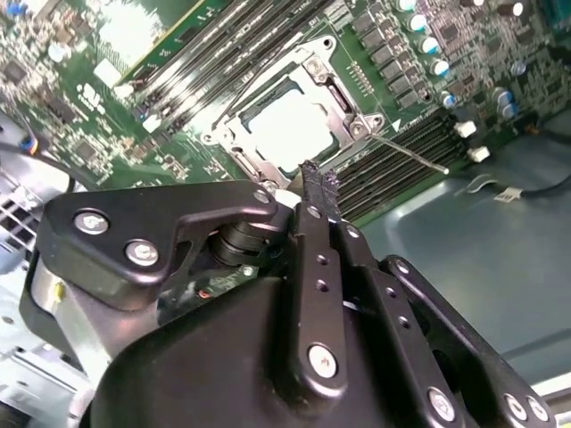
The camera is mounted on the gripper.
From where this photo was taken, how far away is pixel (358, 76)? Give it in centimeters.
Close to 20.9 centimeters.
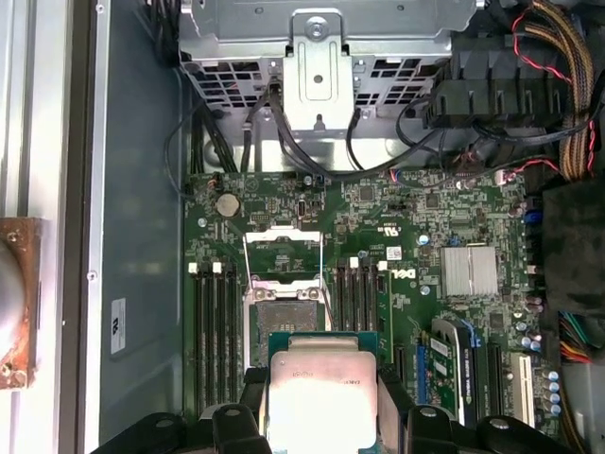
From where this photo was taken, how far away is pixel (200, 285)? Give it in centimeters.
Close to 32.4 centimeters.
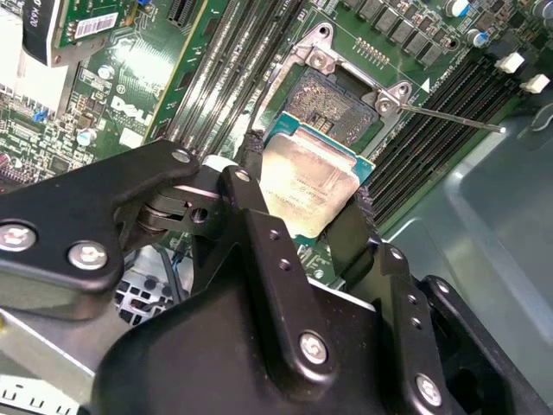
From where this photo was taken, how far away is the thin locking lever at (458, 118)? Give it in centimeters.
Close to 19.7 centimeters.
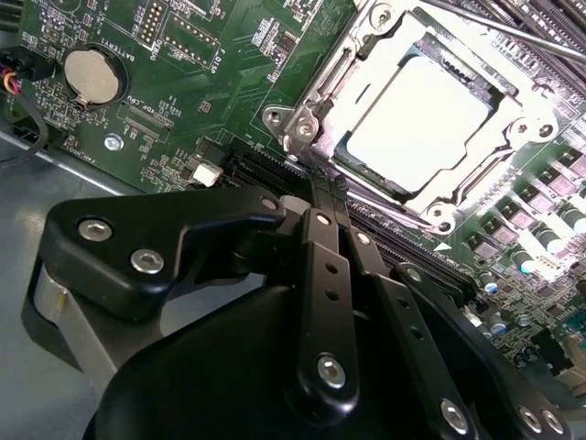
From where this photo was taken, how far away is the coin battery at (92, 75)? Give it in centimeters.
Close to 13.4 centimeters.
